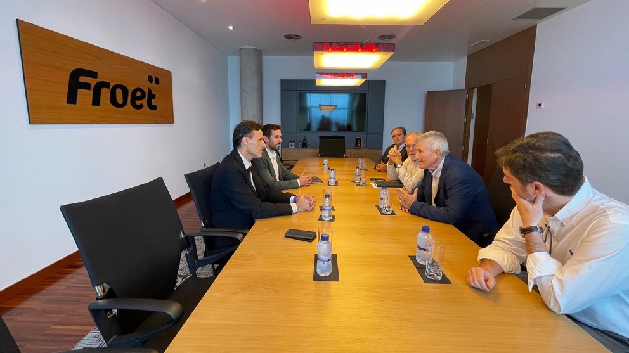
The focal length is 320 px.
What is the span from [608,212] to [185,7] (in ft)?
15.9

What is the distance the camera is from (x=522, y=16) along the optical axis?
440 cm

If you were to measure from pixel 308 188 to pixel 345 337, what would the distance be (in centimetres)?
213

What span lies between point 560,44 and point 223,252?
5.16 metres

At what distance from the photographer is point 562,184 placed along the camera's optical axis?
1106 mm

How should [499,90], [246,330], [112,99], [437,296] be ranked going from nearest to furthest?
[246,330]
[437,296]
[112,99]
[499,90]

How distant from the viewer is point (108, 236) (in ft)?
3.97

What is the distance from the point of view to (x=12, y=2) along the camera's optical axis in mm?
2297

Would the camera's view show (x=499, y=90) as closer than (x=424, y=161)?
No

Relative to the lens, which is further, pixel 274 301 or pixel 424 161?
pixel 424 161

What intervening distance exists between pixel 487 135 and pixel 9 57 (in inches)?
286

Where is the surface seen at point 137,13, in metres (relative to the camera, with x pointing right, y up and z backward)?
(-2.11, 1.95, -3.77)

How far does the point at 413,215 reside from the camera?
2.06m

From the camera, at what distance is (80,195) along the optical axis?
2.98 meters

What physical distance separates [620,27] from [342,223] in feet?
13.5

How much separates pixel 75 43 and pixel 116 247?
8.45 ft

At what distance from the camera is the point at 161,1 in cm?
408

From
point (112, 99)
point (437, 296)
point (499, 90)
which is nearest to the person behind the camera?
point (437, 296)

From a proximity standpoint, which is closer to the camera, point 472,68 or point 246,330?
point 246,330

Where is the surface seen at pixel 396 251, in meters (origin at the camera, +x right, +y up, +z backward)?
(0.38, -0.35, -1.46)

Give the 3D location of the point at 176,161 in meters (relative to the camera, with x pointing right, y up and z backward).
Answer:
(-2.13, 0.23, -4.87)

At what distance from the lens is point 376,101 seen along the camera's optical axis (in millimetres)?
7465

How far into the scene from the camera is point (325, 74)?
14.0ft
